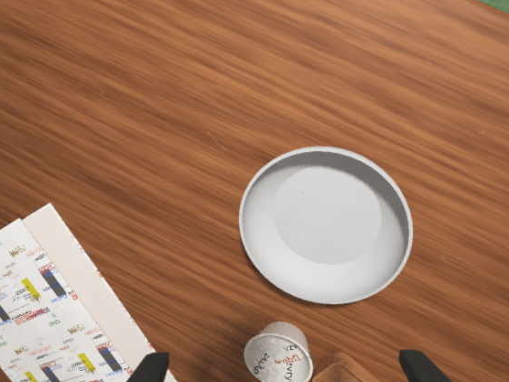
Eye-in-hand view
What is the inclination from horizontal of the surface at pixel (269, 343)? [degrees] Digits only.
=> 0
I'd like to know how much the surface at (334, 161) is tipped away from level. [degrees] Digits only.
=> 32
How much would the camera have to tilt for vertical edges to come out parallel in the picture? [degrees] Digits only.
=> 62
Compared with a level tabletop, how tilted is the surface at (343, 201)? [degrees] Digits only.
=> 0
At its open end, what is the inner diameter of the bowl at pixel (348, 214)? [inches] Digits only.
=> 3.8
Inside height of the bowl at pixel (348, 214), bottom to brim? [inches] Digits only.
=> 0.8
